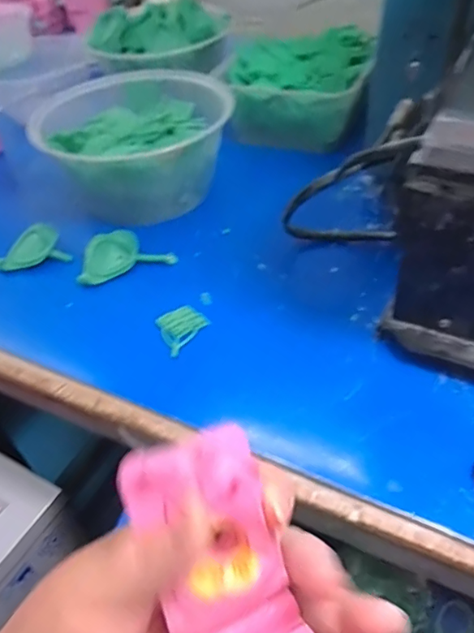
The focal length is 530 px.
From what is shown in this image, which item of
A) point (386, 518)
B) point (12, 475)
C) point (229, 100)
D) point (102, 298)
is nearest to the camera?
point (386, 518)

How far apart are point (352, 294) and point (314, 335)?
0.048 m

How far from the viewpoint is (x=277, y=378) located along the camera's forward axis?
327 mm

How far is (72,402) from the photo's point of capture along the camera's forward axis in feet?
1.092

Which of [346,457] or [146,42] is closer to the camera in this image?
[346,457]

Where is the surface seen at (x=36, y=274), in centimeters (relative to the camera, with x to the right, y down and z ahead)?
(-15.9, -3.3, 41.9)

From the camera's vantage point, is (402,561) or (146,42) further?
(146,42)

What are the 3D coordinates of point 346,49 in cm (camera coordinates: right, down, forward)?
(11.2, -27.3, 55.1)

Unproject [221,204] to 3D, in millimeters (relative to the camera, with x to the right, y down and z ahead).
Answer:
(-14, -96, 459)

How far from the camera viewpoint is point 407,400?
30.5 cm

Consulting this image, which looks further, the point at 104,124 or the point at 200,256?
the point at 104,124

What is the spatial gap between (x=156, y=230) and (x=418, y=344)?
0.765 ft

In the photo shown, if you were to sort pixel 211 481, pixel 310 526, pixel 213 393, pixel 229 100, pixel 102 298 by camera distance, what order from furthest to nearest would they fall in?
pixel 229 100, pixel 102 298, pixel 213 393, pixel 310 526, pixel 211 481

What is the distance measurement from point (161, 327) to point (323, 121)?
28.1 centimetres

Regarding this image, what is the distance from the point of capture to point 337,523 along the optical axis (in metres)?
0.291

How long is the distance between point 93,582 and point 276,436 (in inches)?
5.89

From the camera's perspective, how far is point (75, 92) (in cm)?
48.5

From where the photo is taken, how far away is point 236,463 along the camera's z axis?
179mm

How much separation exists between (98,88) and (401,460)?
0.417 m

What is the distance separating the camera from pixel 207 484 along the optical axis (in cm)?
17.8

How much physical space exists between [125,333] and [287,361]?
4.85 inches

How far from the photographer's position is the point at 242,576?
7.11 inches

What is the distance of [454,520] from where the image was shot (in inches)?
9.99
